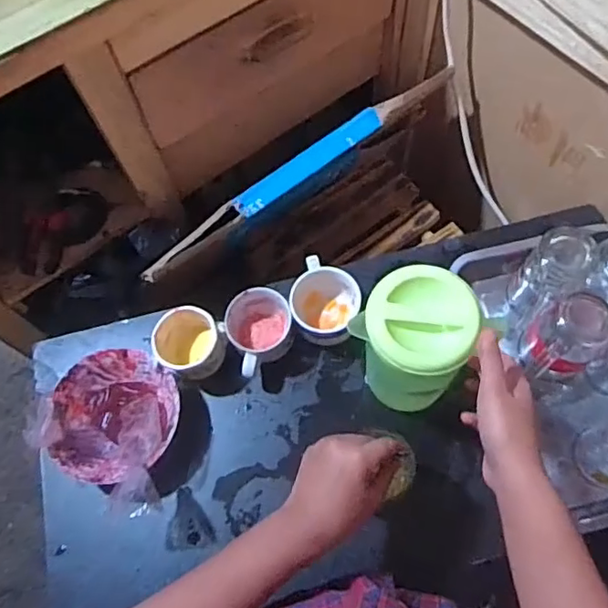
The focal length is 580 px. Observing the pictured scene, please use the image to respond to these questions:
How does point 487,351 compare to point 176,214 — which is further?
point 176,214

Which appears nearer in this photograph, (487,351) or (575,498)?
(487,351)

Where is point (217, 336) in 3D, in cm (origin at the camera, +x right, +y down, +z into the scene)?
(-10.3, 3.9, 70.4)

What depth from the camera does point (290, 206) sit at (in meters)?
0.956

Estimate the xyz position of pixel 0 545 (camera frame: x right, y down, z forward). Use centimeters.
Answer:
(-76.1, 60.6, 149.7)

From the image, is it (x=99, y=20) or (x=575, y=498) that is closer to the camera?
(x=99, y=20)

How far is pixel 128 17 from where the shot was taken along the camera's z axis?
2.072 ft

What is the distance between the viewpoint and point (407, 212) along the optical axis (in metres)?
0.976

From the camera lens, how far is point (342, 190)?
3.189 ft

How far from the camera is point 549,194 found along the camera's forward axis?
895 mm

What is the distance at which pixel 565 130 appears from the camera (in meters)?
0.801

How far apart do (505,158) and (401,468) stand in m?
0.580

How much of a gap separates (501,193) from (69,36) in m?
0.679

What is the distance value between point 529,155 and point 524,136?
32mm

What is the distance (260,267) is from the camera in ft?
3.184

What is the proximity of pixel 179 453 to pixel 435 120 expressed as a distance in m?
0.706

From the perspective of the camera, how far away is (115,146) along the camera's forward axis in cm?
75.4

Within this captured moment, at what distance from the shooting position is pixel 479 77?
2.825 feet

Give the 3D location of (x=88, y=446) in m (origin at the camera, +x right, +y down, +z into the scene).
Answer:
(-0.261, 0.173, 0.718)

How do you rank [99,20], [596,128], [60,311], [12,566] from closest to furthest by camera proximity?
[99,20]
[596,128]
[60,311]
[12,566]

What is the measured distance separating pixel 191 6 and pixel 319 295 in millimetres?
375

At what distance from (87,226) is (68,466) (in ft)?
1.194

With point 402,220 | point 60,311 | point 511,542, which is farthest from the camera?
point 402,220
